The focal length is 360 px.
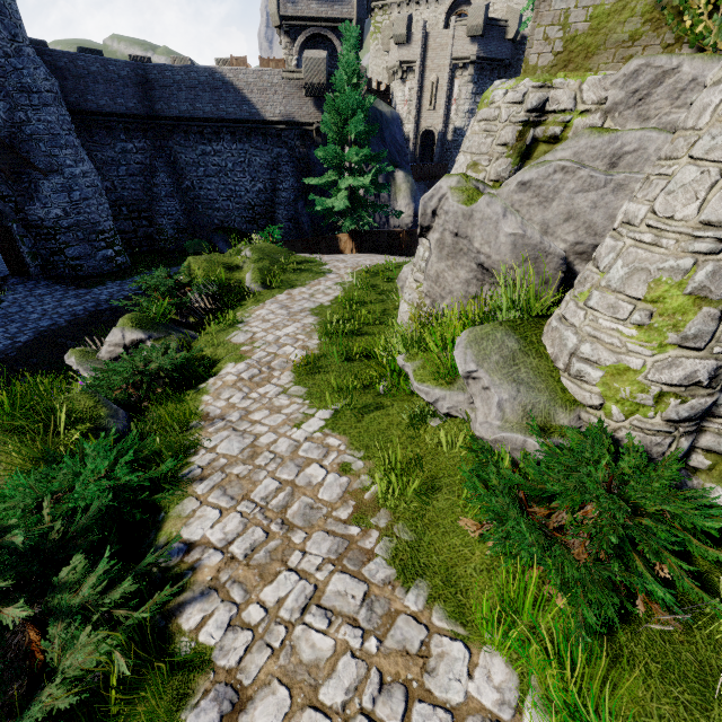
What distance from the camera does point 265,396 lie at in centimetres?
653

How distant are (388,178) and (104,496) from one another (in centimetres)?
2592

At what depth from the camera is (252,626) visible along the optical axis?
9.68 ft

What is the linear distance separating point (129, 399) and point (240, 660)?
527cm

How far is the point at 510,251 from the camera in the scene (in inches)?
210

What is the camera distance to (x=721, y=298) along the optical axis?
133 inches

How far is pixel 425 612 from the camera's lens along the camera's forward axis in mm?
3057

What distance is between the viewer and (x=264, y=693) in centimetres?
254

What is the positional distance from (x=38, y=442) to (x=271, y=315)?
570 centimetres

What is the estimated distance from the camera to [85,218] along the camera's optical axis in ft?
64.0

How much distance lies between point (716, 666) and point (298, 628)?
3.04 m

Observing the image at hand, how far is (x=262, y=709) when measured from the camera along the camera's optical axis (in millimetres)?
2461

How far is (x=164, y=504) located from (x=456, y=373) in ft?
13.4

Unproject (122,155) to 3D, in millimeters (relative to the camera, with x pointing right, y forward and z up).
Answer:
(-14892, 22531, 12850)

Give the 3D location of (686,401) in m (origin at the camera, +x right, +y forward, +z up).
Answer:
(3.34, 3.70, -0.41)

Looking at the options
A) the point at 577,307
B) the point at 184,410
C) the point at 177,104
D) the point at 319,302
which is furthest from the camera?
the point at 177,104

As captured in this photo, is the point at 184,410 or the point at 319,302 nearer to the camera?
the point at 184,410

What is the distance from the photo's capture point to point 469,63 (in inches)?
1260

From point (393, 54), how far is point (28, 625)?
4627 cm

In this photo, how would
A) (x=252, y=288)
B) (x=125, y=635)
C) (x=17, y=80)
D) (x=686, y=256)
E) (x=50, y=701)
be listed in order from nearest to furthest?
1. (x=50, y=701)
2. (x=125, y=635)
3. (x=686, y=256)
4. (x=252, y=288)
5. (x=17, y=80)

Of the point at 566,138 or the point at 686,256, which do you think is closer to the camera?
the point at 686,256

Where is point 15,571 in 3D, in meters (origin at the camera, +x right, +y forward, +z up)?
(-2.91, 3.03, -1.77)

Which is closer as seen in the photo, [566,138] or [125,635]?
[125,635]
